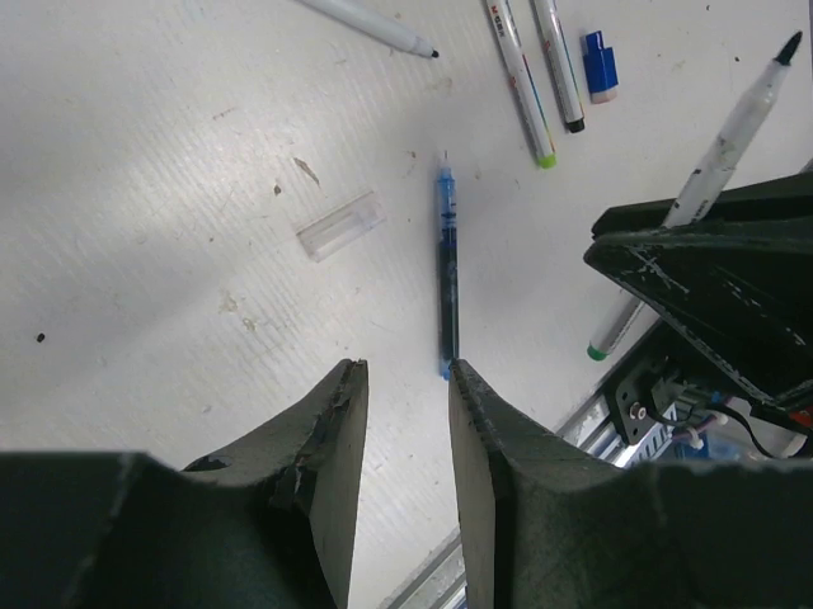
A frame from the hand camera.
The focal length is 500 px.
Along the camera's left-right direction, which way would the white pen at (713,174) have to move to get farther from the blue pen at (447,199): left or right?
=> right
If my eyes are on the white pen at (713,174) and I'm where the camera is, should I glance left or right to spot the blue pen at (447,199)?
=> left
If I tell someone to run a cable straight from the camera to one object, which needs more cable, the white pen at (713,174) or the blue pen at (447,199)?
=> the blue pen
